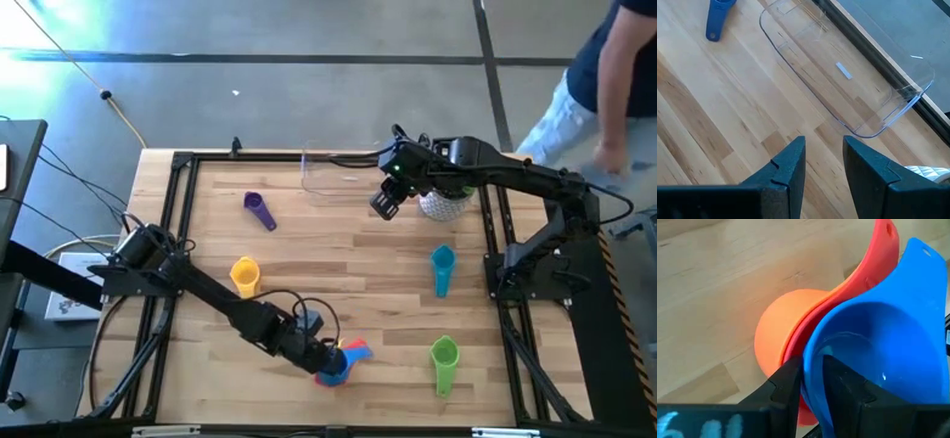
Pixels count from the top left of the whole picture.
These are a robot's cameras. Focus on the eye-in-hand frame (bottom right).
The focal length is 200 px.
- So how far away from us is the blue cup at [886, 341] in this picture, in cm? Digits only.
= 13.3
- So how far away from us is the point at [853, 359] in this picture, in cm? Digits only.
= 13.5
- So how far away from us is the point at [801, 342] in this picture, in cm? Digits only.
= 10.6
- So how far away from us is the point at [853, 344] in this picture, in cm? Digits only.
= 13.6
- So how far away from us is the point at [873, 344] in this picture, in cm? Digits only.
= 13.7
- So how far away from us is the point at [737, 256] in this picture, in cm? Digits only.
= 12.8
